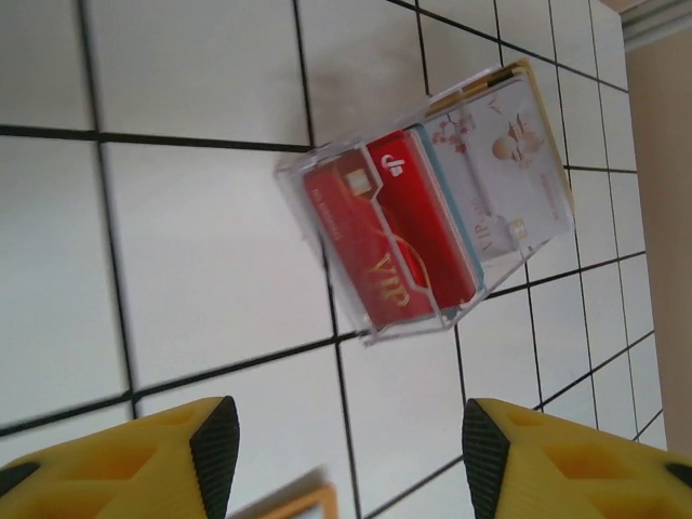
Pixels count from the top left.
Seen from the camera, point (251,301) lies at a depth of 0.197 meters.
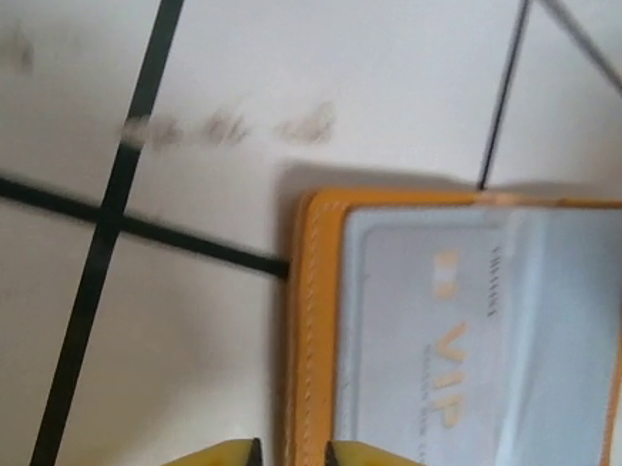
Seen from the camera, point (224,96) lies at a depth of 0.103 meters.
